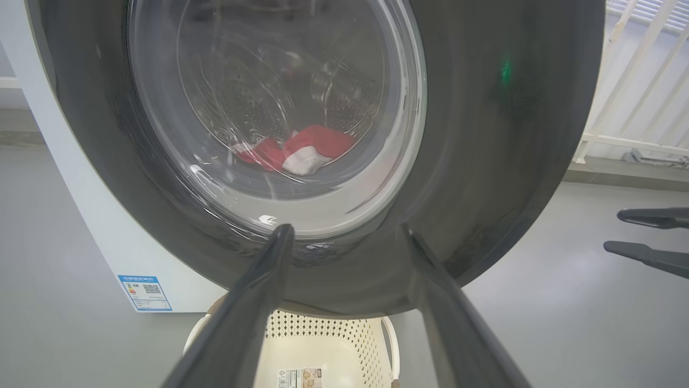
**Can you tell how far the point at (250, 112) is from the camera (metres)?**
roughly 0.408 m

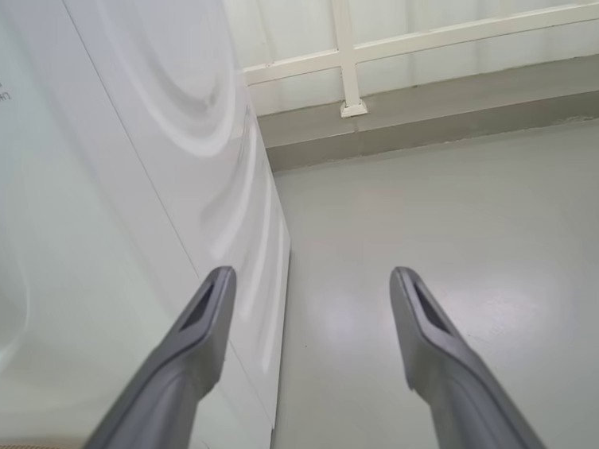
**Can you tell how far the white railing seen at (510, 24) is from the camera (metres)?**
roughly 1.066 m

